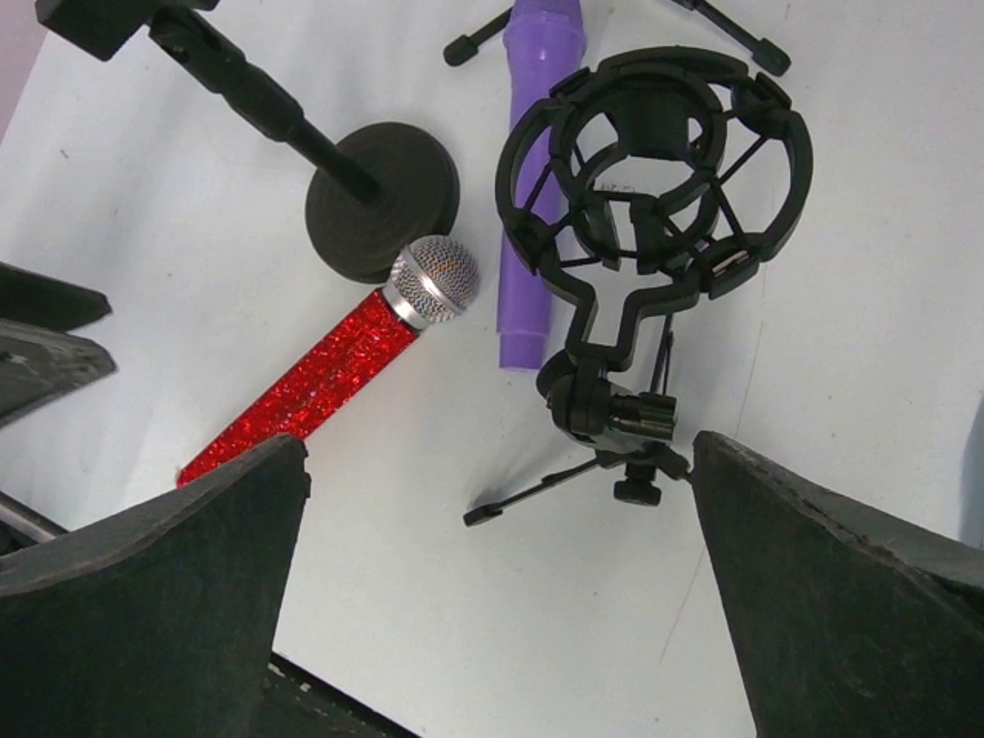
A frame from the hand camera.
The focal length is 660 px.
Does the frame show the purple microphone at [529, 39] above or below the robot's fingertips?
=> above
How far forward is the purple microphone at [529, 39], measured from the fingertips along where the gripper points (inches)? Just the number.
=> 12.3
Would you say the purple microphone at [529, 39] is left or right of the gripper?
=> right
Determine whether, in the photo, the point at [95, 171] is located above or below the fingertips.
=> above
